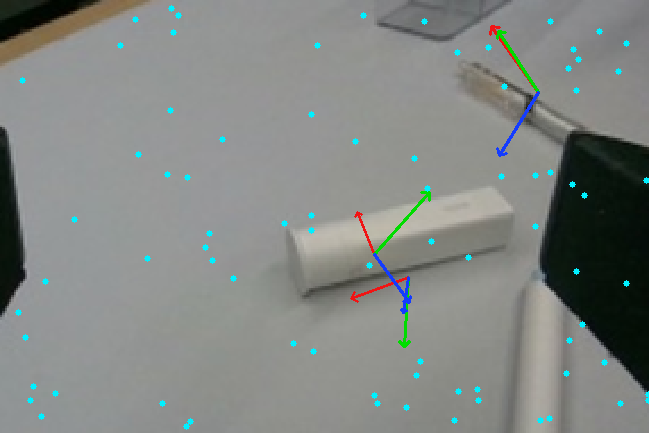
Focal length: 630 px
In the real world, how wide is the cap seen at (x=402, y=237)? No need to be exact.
The cap seen at (x=402, y=237): about 2 cm.

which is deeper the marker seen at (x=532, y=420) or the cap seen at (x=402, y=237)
Probably the cap.

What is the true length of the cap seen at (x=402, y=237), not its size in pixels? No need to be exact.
Approximately 9 cm.

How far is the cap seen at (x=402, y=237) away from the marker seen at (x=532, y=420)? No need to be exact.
Estimated: 8 cm.

